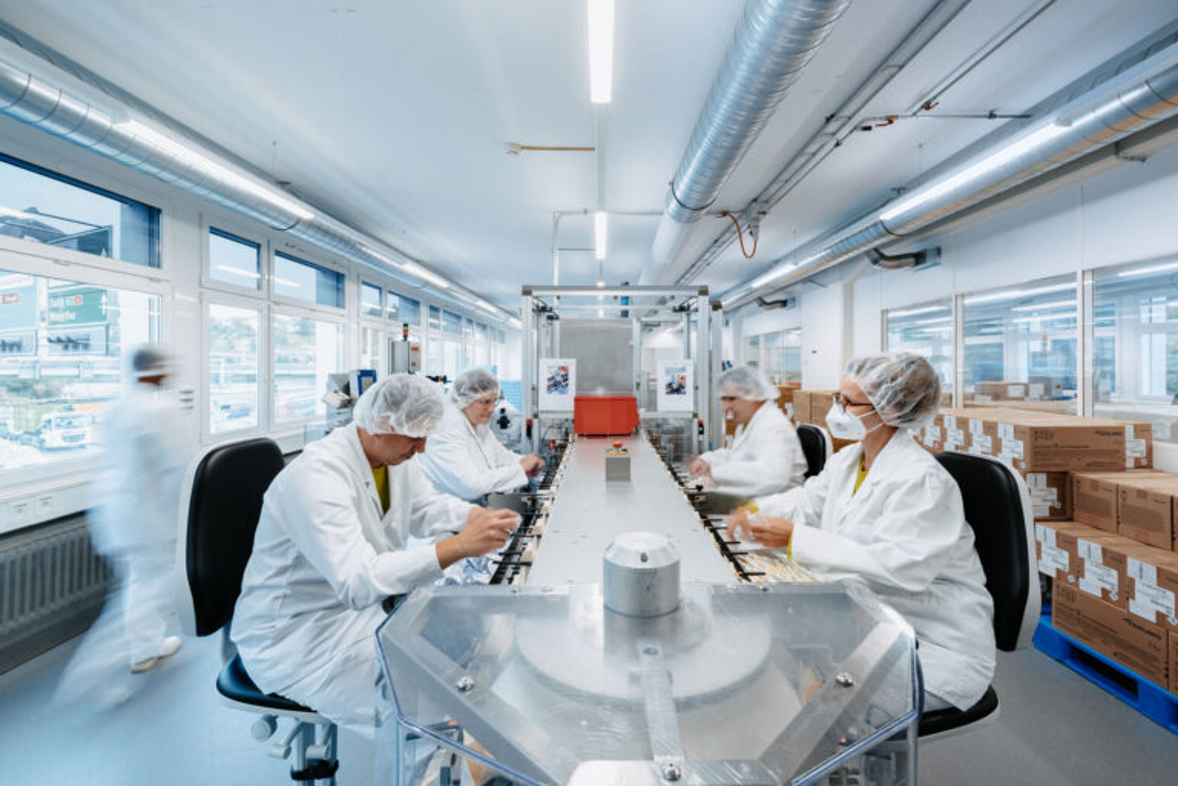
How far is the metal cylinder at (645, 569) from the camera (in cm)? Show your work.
Endpoints: (640, 532), (640, 618)
True size: about 13.1 cm
Size in pixels = 618 - 532 = 86 px
Focal length: about 500 px
Distance from the camera = focal length * true size / size in pixels = 500 * 13.1 / 86 = 76.2 cm
